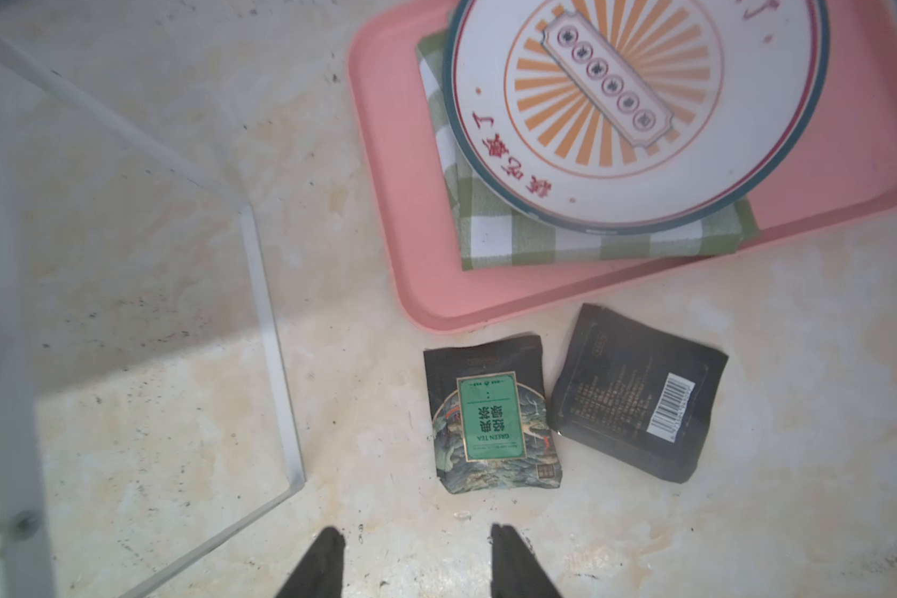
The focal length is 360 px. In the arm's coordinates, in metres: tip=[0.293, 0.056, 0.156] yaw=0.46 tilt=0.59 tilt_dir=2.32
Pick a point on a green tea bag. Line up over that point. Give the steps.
Green tea bag: at (491, 416)
Going straight down, the gripper lands at: (462, 437)
Error right in the picture ≈ 0.019 m
Error up in the picture ≈ 0.013 m
Picture right, in the arm's axes = (cos(yaw), sin(yaw)) = (cos(0.46), sin(0.46)) = (0.896, 0.444)
Picture up, in the arm's axes = (-sin(yaw), cos(yaw)) = (-0.444, 0.896)
Move = error right × picture right + error up × picture up = 0.019 × (0.896, 0.444) + 0.013 × (-0.444, 0.896) = (0.011, 0.020) m
Target = tip + move = (0.293, 0.056) + (0.011, 0.020) = (0.304, 0.076) m
Distance to move = √(0.011² + 0.020²) = 0.023 m
Lined up already (within 0.02 m)? 0.023 ≥ 0.02, so no
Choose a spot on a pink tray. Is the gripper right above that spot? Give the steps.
Pink tray: at (397, 210)
Going straight down, the gripper lands at: (462, 437)
Error right in the picture ≈ -0.043 m
Error up in the picture ≈ 0.141 m
Picture right, in the arm's axes = (cos(yaw), sin(yaw)) = (cos(0.46), sin(0.46)) = (0.896, 0.444)
Picture up, in the arm's axes = (-sin(yaw), cos(yaw)) = (-0.444, 0.896)
Move = error right × picture right + error up × picture up = -0.043 × (0.896, 0.444) + 0.141 × (-0.444, 0.896) = (-0.101, 0.107) m
Target = tip + move = (0.293, 0.056) + (-0.101, 0.107) = (0.192, 0.163) m
Distance to move = √((-0.101)² + 0.107²) = 0.147 m
Lined up (within 0.02 m)? 0.147 ≥ 0.02, so no
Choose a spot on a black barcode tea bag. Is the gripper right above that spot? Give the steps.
Black barcode tea bag: at (635, 393)
Going straight down, the gripper lands at: (462, 437)
Error right in the picture ≈ 0.102 m
Error up in the picture ≈ 0.028 m
Picture right, in the arm's axes = (cos(yaw), sin(yaw)) = (cos(0.46), sin(0.46)) = (0.896, 0.444)
Picture up, in the arm's axes = (-sin(yaw), cos(yaw)) = (-0.444, 0.896)
Move = error right × picture right + error up × picture up = 0.102 × (0.896, 0.444) + 0.028 × (-0.444, 0.896) = (0.079, 0.070) m
Target = tip + move = (0.293, 0.056) + (0.079, 0.070) = (0.372, 0.126) m
Distance to move = √(0.079² + 0.070²) = 0.106 m
Lined up (within 0.02 m)? 0.106 ≥ 0.02, so no
